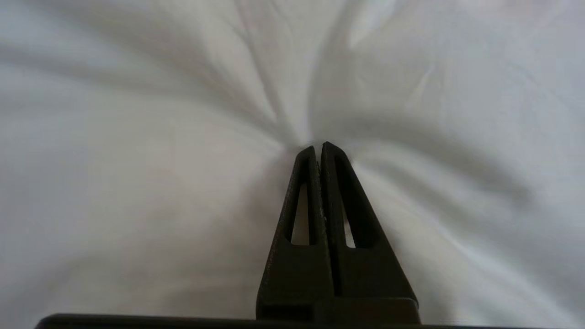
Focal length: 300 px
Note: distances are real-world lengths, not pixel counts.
**Question:** What distance separates the point at (486, 149) from the point at (121, 42)?
**Answer:** 7.1 inches

**Question:** The point at (486, 149) — depth?
**Answer:** 5.9 inches

**Question:** Tell me the distance between the camera and the point at (325, 99).
**Answer:** 5.6 inches

**Question:** Give me the range from the camera to the point at (121, 42).
**Answer:** 5.1 inches

**Question:** Give me the direct distance from the point at (442, 259) to the point at (85, 147).
**Answer:** 6.6 inches

**Question:** Quick one: depth of the point at (495, 234)?
**Answer:** 5.8 inches

